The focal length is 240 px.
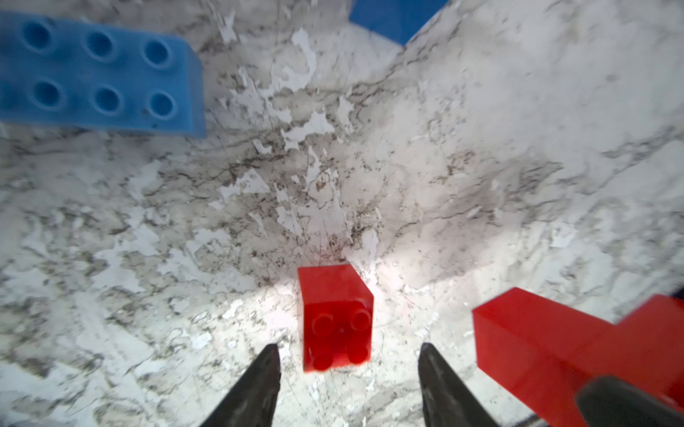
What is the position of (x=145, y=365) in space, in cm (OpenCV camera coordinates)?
(-10.4, 7.2, 12.4)

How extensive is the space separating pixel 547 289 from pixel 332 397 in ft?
0.603

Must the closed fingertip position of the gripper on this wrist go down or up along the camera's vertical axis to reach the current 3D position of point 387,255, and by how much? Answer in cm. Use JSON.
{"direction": "up", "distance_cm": 2.8}

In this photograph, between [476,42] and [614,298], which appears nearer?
[476,42]

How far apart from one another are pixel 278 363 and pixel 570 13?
0.248 m

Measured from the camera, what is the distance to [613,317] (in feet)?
0.733

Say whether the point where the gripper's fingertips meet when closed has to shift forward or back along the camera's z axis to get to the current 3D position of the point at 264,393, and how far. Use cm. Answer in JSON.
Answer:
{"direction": "back", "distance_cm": 1.9}

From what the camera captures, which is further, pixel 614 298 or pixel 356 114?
pixel 614 298

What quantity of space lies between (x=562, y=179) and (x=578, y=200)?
26 mm

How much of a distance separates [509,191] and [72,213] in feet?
0.787

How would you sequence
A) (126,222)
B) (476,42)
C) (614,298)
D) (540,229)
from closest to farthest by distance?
(126,222) → (476,42) → (540,229) → (614,298)

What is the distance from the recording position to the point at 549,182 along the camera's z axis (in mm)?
172

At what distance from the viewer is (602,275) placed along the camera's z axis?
0.680 feet

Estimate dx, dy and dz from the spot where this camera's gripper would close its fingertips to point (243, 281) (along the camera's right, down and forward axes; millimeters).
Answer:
(-54, -18, 34)

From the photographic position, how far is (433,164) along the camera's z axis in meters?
0.145

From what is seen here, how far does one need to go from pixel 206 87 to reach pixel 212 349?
0.126m

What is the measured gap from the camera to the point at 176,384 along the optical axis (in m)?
0.130

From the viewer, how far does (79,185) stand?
103mm

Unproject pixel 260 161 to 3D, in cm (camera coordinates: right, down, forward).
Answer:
(-4.2, -2.6, 12.0)

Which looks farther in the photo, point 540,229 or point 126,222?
point 540,229

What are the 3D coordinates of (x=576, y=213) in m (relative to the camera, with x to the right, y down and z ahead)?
(0.180, -0.003, 0.185)

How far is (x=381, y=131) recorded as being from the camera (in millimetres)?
133

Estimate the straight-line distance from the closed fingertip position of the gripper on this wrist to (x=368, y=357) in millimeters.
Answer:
18

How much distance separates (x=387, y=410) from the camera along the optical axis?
0.568ft

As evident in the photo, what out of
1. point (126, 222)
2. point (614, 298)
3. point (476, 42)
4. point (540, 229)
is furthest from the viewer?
point (614, 298)

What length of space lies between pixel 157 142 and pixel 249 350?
0.366 feet

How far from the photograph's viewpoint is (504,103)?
0.491 feet
